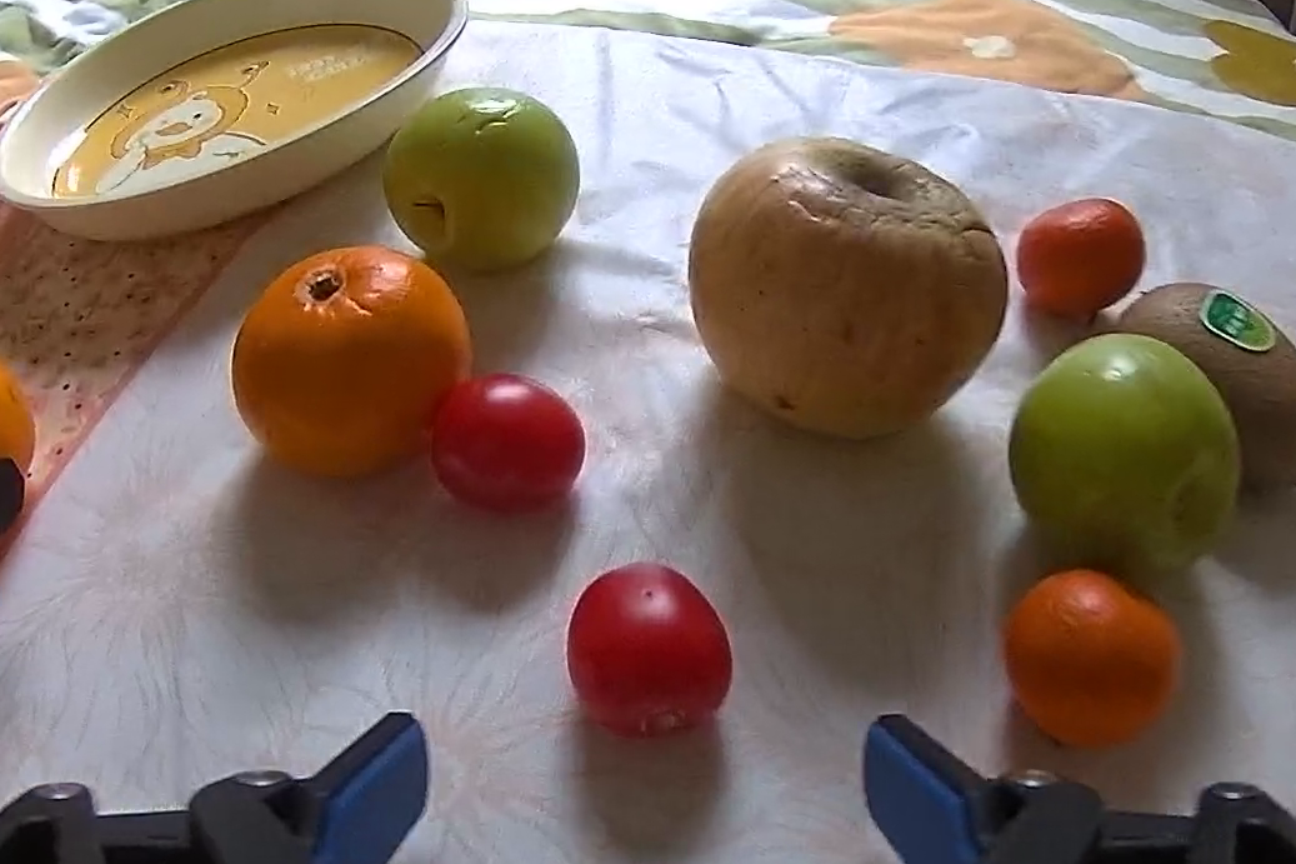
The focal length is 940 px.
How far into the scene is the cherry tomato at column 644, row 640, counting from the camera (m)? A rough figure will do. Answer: 0.17 m
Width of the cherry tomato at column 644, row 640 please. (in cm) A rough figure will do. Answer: 3 cm
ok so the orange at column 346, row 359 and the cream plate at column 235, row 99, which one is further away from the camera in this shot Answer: the cream plate
